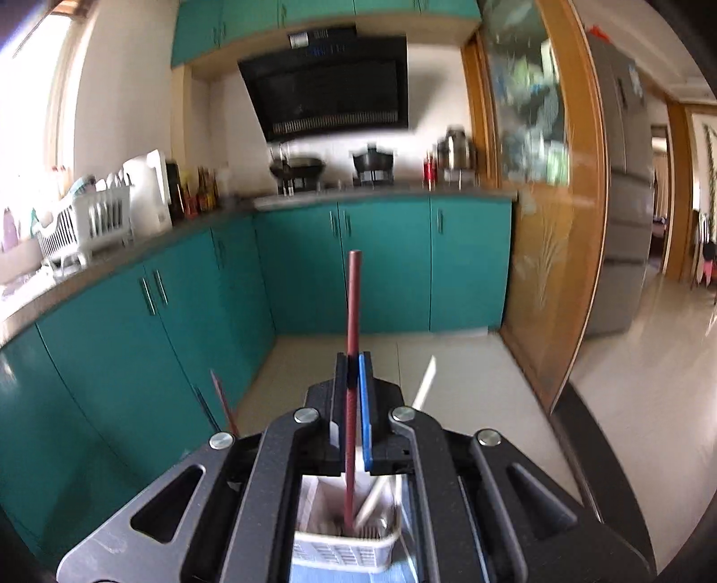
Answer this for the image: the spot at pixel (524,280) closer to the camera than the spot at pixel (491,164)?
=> yes
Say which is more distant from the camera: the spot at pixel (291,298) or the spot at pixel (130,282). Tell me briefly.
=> The spot at pixel (291,298) sits farther back.
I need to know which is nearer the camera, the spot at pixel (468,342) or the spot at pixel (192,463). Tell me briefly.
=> The spot at pixel (192,463) is closer.
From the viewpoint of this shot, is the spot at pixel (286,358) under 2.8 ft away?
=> no
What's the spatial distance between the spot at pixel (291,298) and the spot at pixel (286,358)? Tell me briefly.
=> approx 1.0 ft
